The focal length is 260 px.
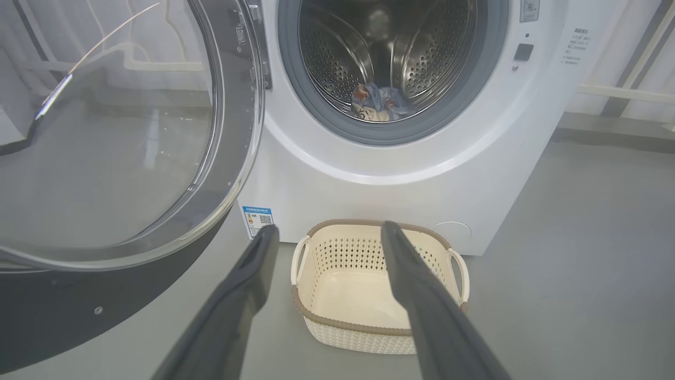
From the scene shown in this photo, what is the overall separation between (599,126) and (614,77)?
0.217m

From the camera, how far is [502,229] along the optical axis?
675 mm

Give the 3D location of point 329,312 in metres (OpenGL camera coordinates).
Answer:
(-0.014, -0.250, -0.503)

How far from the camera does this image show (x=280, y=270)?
1.869 ft

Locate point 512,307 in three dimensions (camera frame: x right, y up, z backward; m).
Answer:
(0.353, -0.247, -0.504)

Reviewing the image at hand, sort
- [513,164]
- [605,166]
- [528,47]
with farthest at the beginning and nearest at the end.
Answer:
1. [605,166]
2. [513,164]
3. [528,47]

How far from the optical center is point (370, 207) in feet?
1.719

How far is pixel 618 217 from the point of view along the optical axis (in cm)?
72.0

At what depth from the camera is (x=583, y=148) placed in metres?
1.075

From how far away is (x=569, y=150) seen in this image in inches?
41.78

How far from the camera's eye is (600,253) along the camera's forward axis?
0.614 meters

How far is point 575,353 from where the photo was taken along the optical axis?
1.415ft

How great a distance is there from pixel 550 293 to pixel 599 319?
9.3 cm

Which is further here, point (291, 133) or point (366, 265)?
point (366, 265)

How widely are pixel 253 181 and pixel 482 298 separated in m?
0.521

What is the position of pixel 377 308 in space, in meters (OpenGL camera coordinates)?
(0.081, -0.246, -0.511)

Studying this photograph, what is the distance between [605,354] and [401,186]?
1.551 feet

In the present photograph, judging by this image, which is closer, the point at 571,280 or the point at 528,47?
the point at 528,47

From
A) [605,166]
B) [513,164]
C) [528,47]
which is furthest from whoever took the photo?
[605,166]

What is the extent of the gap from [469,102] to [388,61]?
34.1 centimetres

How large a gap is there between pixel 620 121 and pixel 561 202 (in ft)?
2.721

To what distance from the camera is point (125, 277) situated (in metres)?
0.240

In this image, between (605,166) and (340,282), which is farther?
(605,166)
